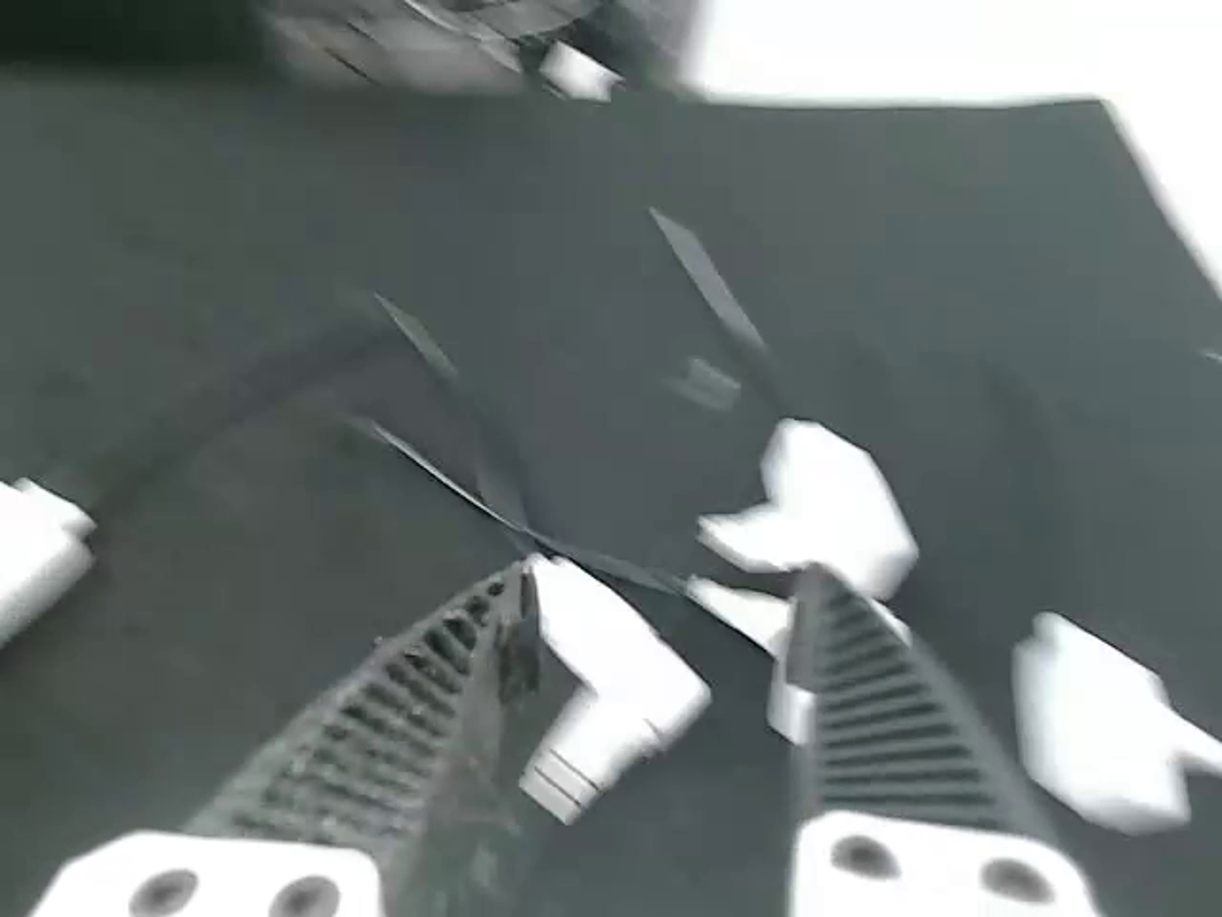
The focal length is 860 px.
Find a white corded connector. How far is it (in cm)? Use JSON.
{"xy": [1104, 744], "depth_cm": 28.6}
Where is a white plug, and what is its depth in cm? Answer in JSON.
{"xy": [829, 514], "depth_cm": 30.4}
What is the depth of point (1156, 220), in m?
0.420
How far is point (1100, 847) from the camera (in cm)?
28.7
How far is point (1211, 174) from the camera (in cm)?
45.3
